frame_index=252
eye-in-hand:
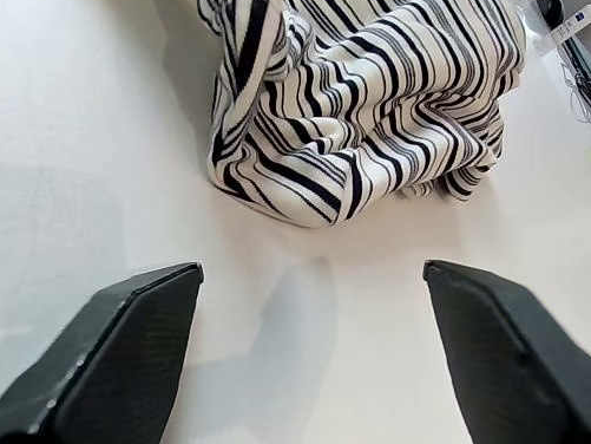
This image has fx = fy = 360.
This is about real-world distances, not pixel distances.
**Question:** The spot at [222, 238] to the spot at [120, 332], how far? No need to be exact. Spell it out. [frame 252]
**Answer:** six centimetres

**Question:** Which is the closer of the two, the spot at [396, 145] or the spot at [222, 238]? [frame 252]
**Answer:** the spot at [222, 238]

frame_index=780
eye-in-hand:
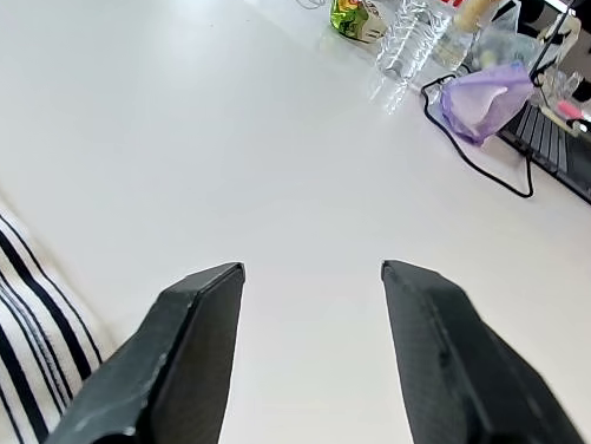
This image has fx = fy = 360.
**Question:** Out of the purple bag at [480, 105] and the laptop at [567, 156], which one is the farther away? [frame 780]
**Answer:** the laptop

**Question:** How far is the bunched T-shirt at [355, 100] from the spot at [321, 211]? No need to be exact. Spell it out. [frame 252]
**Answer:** five centimetres

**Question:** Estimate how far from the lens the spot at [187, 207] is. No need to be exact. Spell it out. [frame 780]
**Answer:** twenty-one centimetres

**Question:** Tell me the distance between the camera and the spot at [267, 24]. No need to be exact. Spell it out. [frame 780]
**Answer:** forty-seven centimetres

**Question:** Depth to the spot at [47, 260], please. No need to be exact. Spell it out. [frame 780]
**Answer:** sixteen centimetres

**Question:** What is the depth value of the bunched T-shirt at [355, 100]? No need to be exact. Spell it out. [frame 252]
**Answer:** fifteen centimetres

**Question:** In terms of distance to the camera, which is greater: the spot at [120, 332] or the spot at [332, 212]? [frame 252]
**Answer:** the spot at [332, 212]

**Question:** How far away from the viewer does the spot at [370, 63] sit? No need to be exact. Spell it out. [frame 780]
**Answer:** fifty-four centimetres

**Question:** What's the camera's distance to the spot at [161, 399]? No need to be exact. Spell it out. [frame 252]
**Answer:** eight centimetres

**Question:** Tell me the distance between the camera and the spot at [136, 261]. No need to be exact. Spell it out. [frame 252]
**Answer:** eleven centimetres

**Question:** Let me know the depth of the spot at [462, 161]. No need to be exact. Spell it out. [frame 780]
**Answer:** forty-three centimetres

